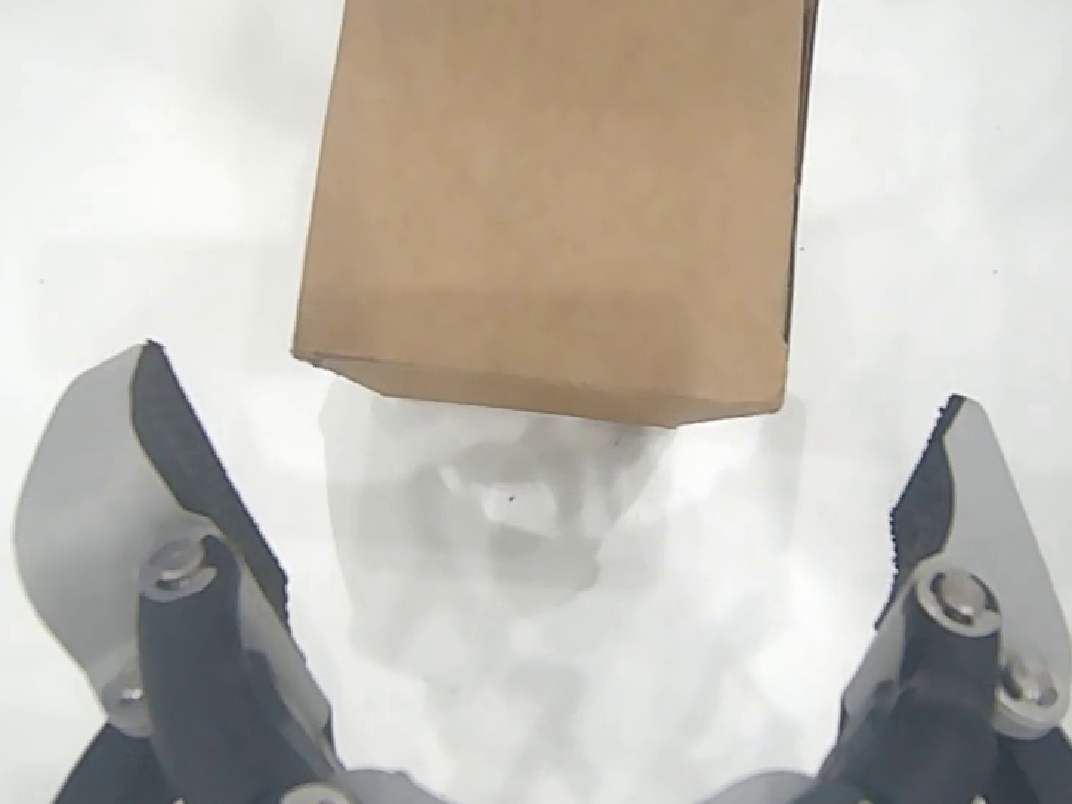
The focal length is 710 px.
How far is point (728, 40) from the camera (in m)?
0.126
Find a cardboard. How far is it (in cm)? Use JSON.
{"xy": [562, 160], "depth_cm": 12.0}
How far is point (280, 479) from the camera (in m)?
0.184
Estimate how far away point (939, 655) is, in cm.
7.6
